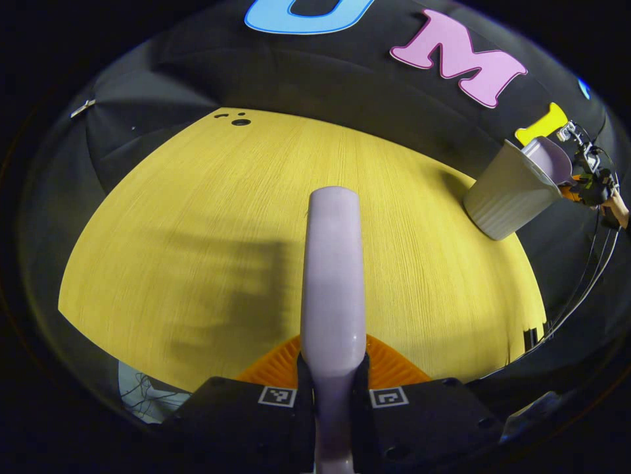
estimated depth of the surface at (x=324, y=116): 53.6 cm
closer: the surface at (x=262, y=228) or the surface at (x=323, y=261): The surface at (x=323, y=261)
true distance the surface at (x=442, y=251) to the surface at (x=242, y=194): 35.5 cm
